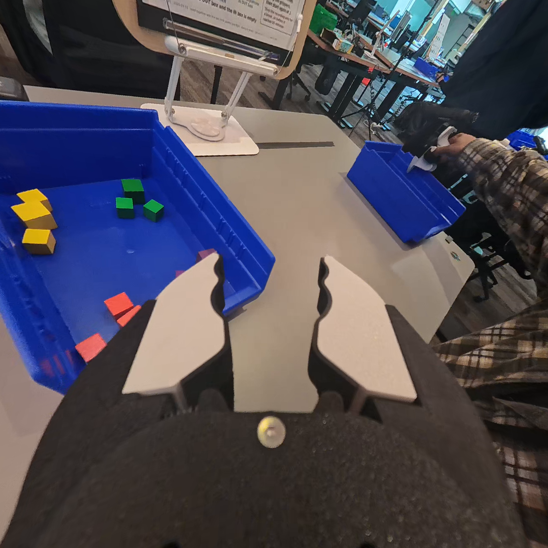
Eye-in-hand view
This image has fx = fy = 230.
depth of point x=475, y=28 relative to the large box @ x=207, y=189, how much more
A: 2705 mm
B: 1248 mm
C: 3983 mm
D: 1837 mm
C
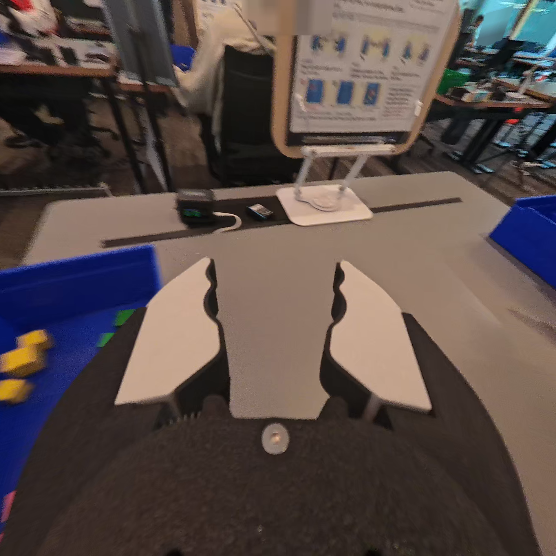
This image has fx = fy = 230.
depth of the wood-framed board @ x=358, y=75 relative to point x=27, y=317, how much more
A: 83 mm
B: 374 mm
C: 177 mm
A
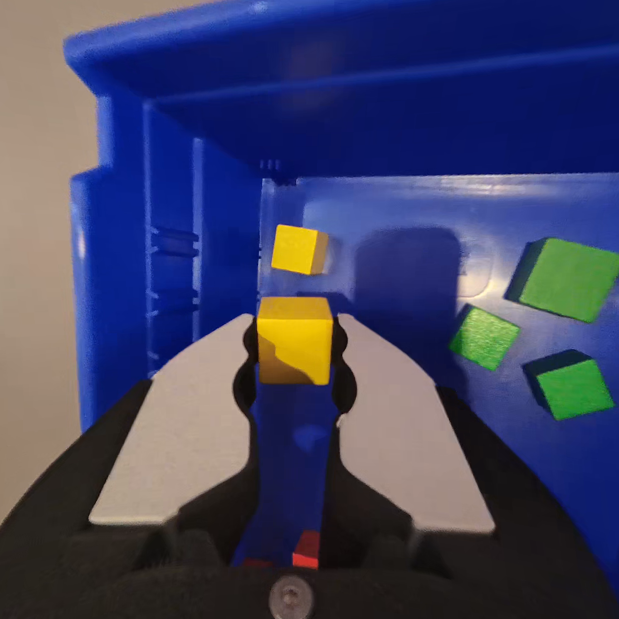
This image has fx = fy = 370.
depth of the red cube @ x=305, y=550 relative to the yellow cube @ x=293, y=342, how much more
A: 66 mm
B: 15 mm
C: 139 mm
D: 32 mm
A
